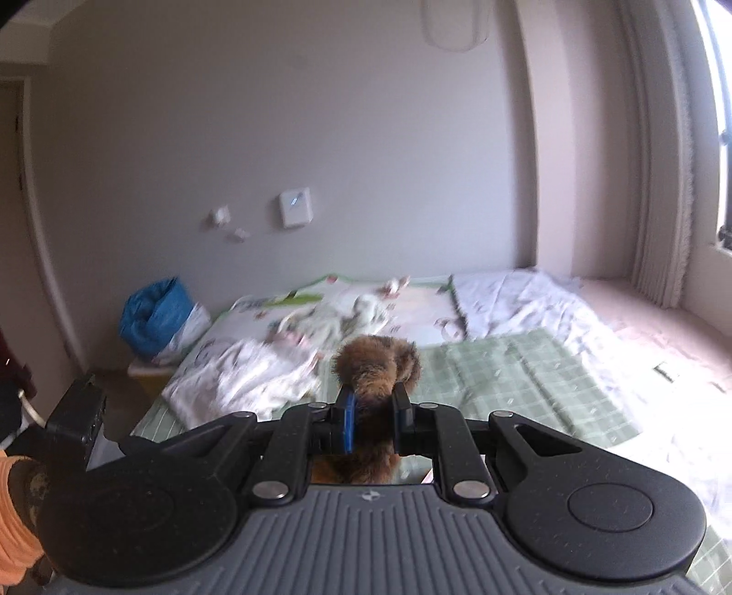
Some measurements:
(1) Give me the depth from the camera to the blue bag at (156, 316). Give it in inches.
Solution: 51.0 in
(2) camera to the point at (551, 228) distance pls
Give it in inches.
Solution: 56.1 in
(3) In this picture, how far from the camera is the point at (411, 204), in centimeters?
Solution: 147.5 cm
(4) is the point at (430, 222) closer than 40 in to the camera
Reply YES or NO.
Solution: NO
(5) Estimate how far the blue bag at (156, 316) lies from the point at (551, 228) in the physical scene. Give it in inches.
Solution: 73.6 in
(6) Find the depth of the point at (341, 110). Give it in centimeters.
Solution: 128.1 cm
